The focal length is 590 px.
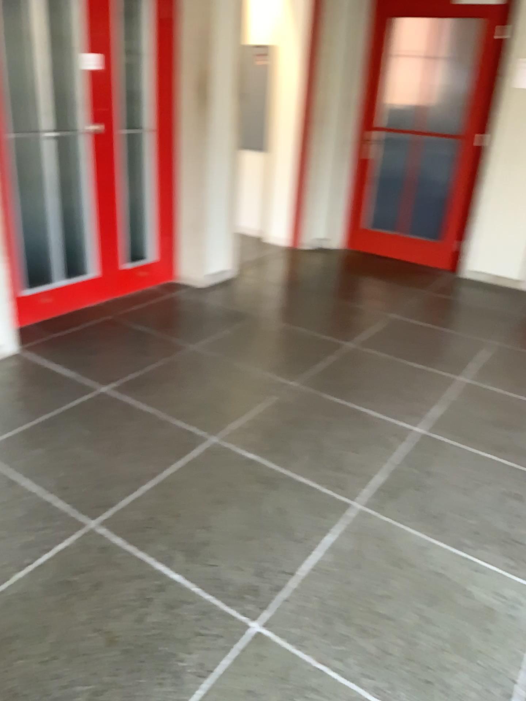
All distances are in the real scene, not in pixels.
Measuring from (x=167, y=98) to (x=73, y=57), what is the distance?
0.85 m

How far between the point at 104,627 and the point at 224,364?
173 centimetres

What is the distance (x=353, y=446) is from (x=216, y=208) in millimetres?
2369

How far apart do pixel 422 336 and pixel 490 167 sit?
1.86 metres

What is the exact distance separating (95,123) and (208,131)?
84 centimetres

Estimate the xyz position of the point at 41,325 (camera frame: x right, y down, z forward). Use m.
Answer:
(-1.32, -0.13, 3.49)

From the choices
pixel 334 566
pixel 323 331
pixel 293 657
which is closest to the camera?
pixel 293 657

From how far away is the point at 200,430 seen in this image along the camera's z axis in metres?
2.61

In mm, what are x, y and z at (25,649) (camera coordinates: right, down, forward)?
(-647, 812, 1592)

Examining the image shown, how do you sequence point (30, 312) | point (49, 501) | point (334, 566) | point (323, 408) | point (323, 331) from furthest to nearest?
point (323, 331) → point (30, 312) → point (323, 408) → point (49, 501) → point (334, 566)

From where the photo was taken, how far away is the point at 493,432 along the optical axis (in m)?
2.78

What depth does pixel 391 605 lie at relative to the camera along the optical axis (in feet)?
5.94

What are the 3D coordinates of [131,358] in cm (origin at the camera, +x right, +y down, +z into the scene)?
(-72, 6, 321)

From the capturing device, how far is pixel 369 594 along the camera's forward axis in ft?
6.06

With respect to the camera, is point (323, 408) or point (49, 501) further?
point (323, 408)

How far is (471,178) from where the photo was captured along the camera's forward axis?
4.90 metres

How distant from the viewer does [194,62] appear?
12.7 ft

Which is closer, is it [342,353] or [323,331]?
[342,353]

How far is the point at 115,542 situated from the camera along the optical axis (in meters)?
1.96

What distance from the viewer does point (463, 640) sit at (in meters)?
1.72

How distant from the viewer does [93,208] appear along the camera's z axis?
3.66 m

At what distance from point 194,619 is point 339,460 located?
3.24ft

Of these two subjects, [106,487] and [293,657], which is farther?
[106,487]
